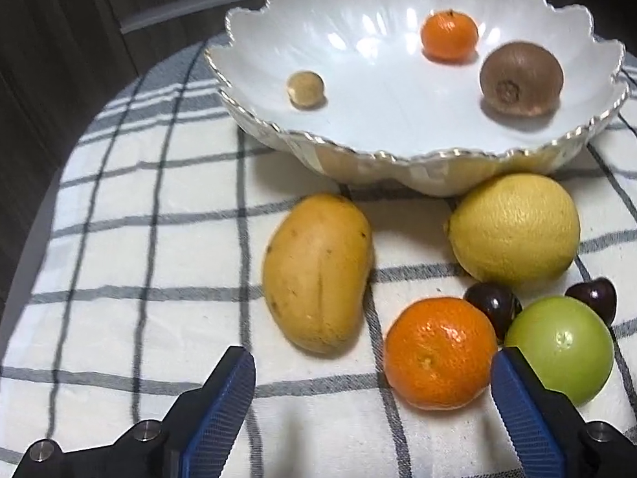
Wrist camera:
If the lemon at pixel (514, 228) were pushed sideways toward the image's nearest edge, would it go left or right?

right

To slide the small tan fruit at pixel (305, 89) toward the kiwi at pixel (520, 79), which way do I push it, right or left, from the camera's view?

right

